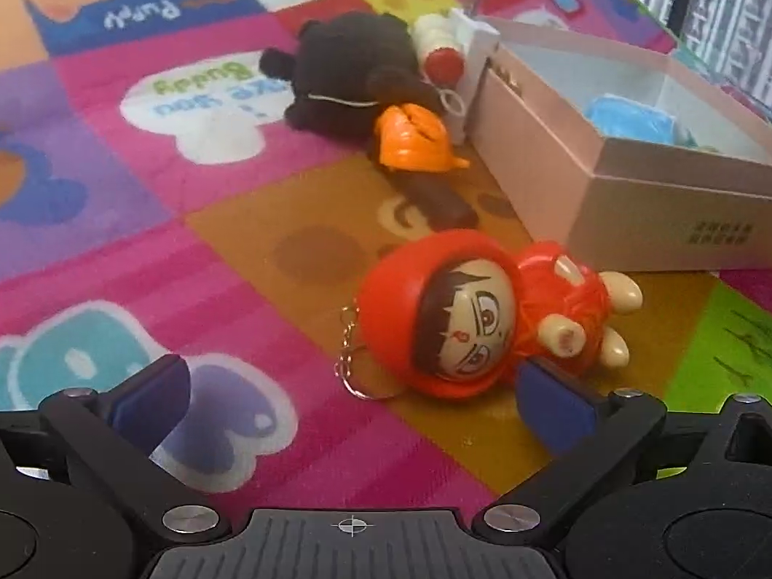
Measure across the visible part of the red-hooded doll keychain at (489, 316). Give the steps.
Physical size ≈ 4.7 cm
Edges: (489, 388), (490, 238)
Apparent size = sqrt((490 - 489)^2 + (388 - 238)^2) = 150 px
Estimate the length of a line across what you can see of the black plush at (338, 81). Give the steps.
Physical size ≈ 7.0 cm
Edges: (295, 97), (415, 54)
Apparent size = sqrt((415 - 295)^2 + (97 - 54)^2) = 127 px
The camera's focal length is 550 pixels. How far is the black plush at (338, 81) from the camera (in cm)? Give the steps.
Depth = focal length * physical size / apparent size = 550 * 7.0 / 127 = 30.3 cm
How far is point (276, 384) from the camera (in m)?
0.166
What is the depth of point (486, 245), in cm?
16.4
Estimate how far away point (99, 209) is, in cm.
22.6
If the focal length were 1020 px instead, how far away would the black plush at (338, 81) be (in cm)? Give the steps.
Depth = focal length * physical size / apparent size = 1020 * 7.0 / 127 = 56.2 cm
